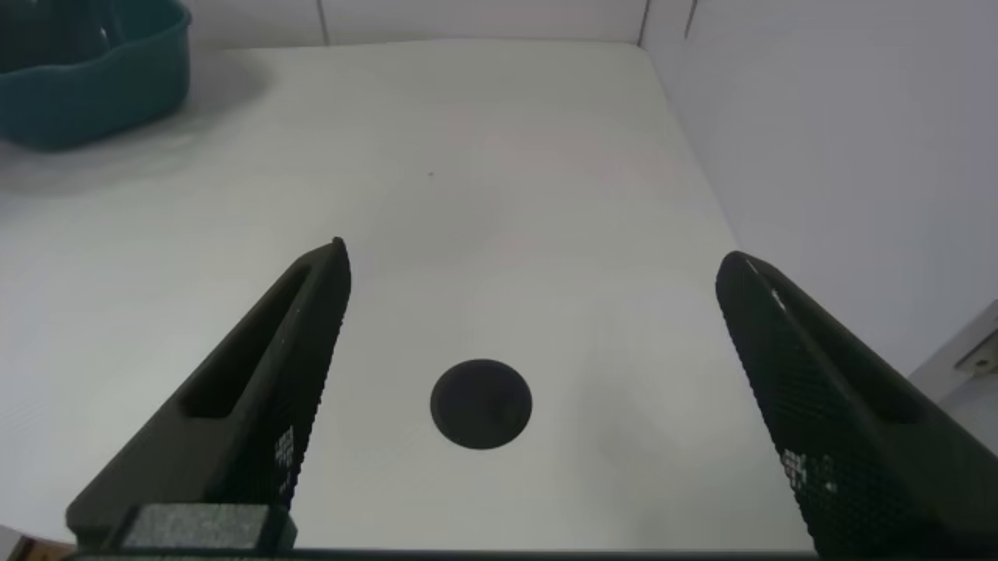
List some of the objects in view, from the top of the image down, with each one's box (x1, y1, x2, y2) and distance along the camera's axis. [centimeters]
1. teal plastic bin: [0, 0, 190, 150]; 39.4 cm
2. black round disc: [430, 360, 532, 450]; 29.0 cm

